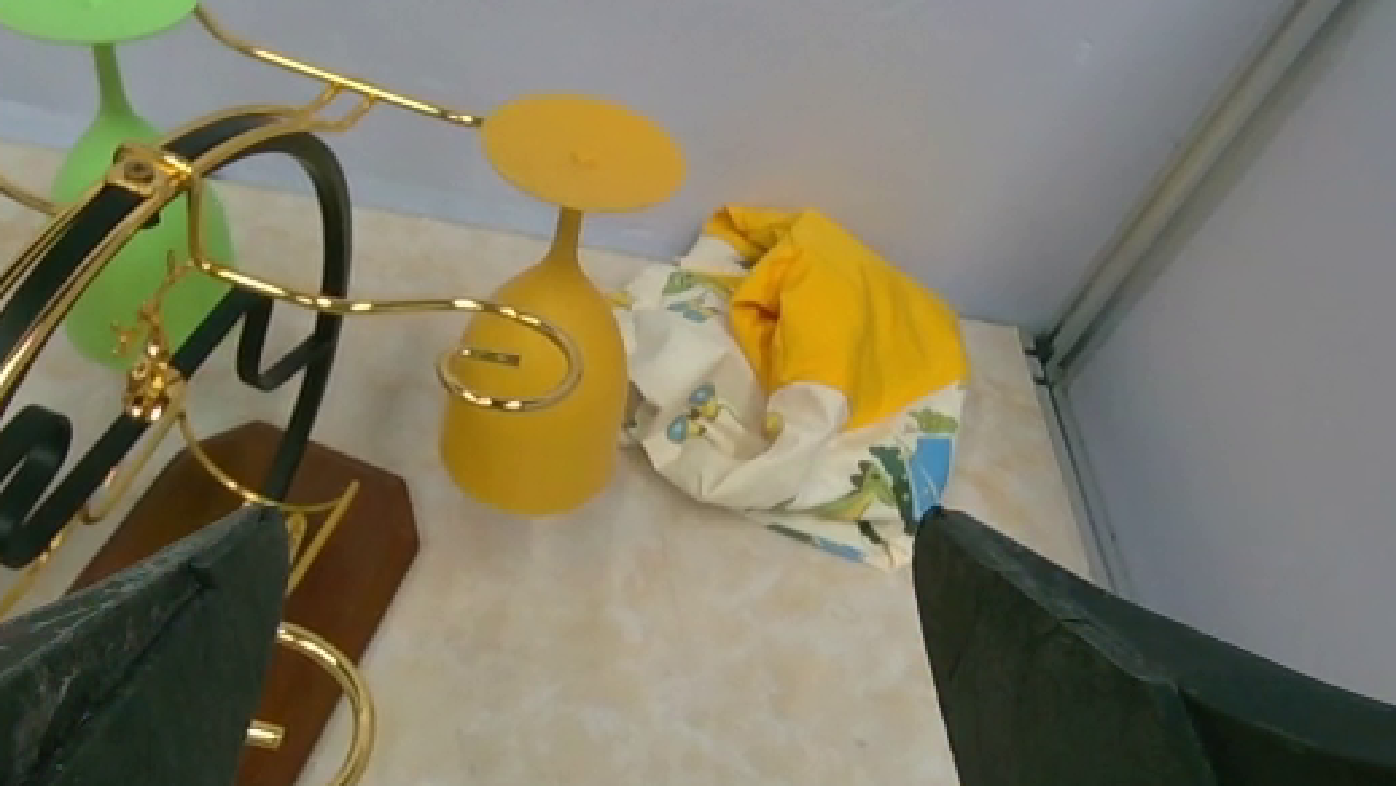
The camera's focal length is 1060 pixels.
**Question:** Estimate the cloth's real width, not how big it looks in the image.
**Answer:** about 224 millimeters

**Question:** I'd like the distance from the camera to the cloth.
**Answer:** about 588 millimeters

